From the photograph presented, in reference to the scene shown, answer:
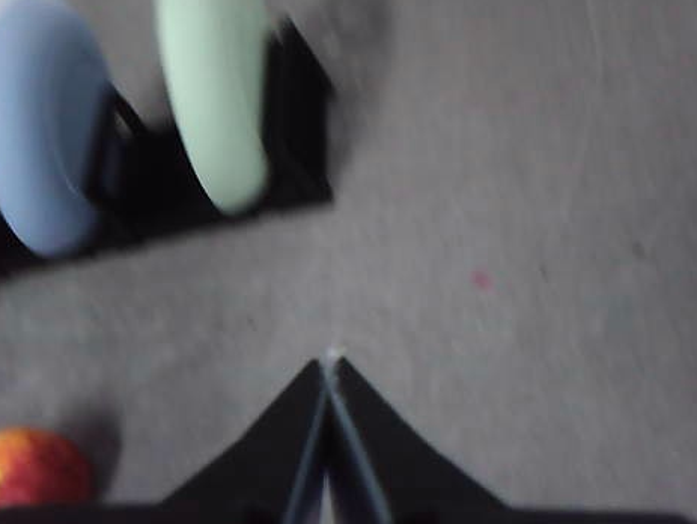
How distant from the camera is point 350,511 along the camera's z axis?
10.3 cm

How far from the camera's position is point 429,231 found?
442 mm

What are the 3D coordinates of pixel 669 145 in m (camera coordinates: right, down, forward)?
(0.188, -0.069, 0.403)

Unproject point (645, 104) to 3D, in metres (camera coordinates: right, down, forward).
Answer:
(0.181, -0.097, 0.420)

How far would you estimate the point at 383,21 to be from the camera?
1.775 ft

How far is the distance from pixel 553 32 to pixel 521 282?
188mm

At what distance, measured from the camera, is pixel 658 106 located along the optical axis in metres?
0.416

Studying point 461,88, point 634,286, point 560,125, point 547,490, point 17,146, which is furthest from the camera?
point 461,88

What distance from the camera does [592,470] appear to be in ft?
1.142

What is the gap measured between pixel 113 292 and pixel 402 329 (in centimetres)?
24.6

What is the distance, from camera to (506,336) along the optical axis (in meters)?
0.393

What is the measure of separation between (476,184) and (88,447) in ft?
1.060

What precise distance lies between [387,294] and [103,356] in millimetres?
227

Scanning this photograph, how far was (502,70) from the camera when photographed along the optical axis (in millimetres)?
474

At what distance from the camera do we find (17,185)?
415 millimetres

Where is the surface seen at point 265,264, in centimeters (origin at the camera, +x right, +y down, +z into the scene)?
(-5.9, 0.2, 48.4)

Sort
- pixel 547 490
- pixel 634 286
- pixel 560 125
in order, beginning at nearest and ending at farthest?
pixel 547 490
pixel 634 286
pixel 560 125

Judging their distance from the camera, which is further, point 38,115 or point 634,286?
point 38,115

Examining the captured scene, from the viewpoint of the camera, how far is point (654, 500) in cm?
33.2

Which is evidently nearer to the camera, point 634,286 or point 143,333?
point 634,286

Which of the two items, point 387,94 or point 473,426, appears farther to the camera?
point 387,94

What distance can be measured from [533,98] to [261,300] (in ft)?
0.753

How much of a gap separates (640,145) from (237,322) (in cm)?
28.2
